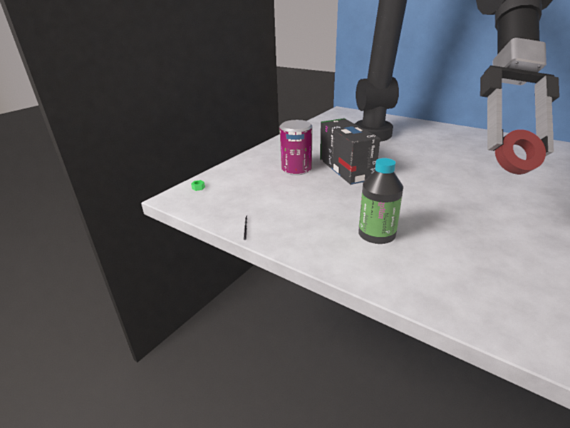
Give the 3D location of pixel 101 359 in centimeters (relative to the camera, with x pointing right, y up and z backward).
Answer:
(-64.4, -51.1, -129.6)

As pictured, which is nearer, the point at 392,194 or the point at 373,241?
the point at 392,194

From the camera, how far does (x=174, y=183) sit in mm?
1188

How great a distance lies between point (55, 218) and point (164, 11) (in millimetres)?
1611

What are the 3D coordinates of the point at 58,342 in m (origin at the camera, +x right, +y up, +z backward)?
(-0.839, -0.475, -1.365)

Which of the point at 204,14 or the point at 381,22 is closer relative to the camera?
the point at 381,22

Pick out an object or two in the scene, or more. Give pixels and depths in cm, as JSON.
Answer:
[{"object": "box", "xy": [348, 150], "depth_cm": 78.3}, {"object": "bottle", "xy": [380, 204], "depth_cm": 58.3}, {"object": "can", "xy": [296, 147], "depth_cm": 82.0}, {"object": "nut", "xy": [198, 185], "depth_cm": 80.1}]

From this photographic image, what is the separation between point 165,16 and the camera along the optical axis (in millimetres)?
998

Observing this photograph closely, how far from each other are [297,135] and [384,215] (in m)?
0.305

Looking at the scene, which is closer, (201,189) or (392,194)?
(392,194)

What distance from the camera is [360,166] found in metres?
0.794

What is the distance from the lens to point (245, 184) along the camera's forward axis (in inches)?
32.58

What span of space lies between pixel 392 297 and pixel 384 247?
11.6 cm

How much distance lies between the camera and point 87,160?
93.7cm

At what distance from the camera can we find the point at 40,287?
1.628m

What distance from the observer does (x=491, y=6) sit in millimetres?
612

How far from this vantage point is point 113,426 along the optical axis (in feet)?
3.590

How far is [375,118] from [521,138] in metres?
0.512
